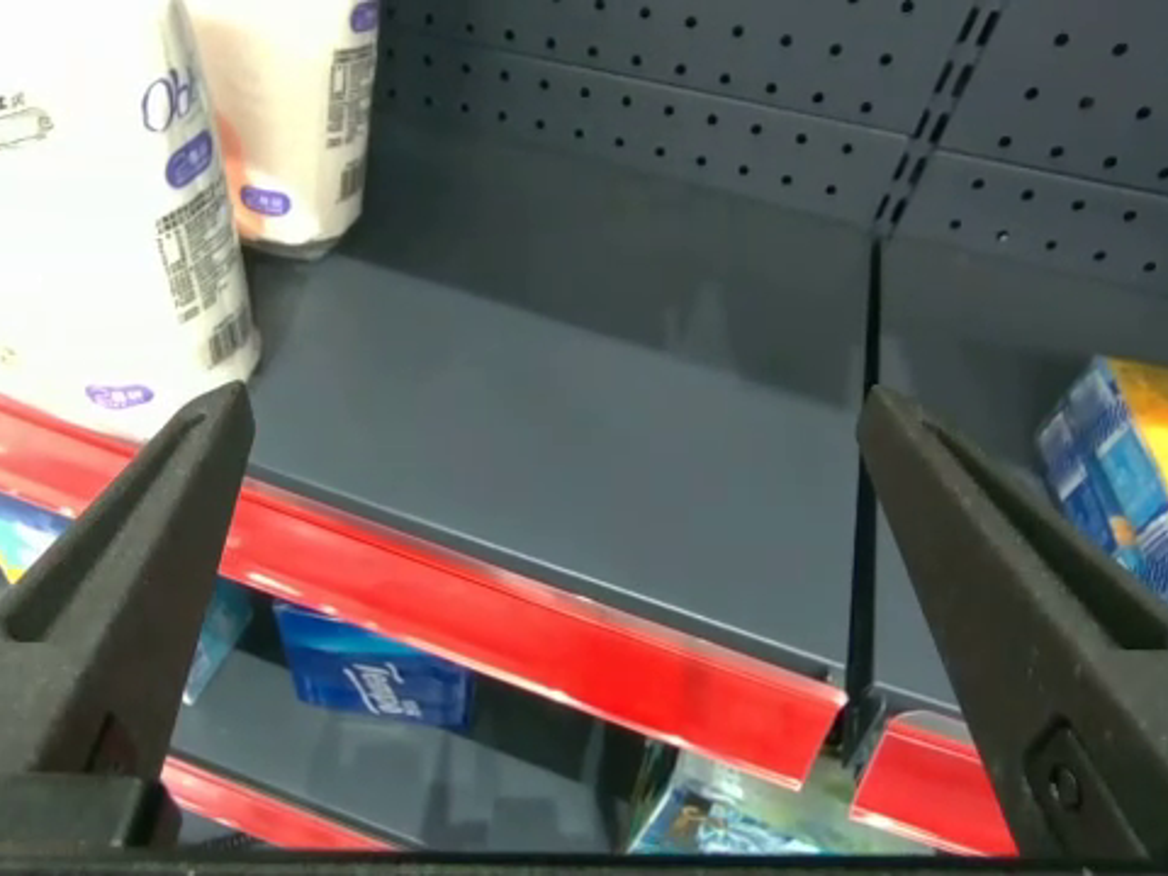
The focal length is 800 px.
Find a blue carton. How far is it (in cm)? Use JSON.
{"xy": [361, 672], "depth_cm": 61.6}
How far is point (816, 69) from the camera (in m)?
0.422
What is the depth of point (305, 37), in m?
0.319
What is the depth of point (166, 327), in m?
0.279
